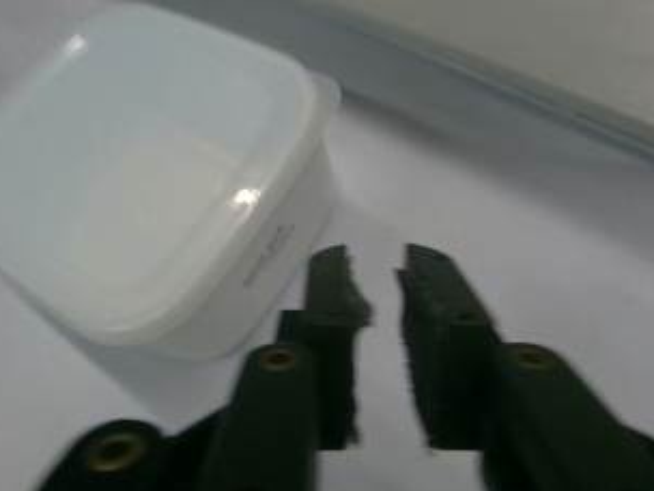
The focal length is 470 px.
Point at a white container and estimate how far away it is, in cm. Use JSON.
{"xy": [136, 190], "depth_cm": 15.1}
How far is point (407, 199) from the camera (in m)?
0.208
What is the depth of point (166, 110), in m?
0.162
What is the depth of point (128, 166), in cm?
15.6
